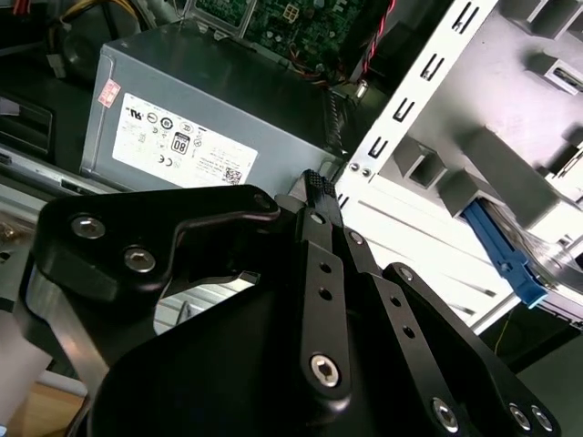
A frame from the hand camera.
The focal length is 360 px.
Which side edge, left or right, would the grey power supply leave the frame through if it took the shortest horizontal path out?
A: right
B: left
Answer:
B
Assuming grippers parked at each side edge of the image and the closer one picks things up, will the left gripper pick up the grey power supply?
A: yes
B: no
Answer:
A
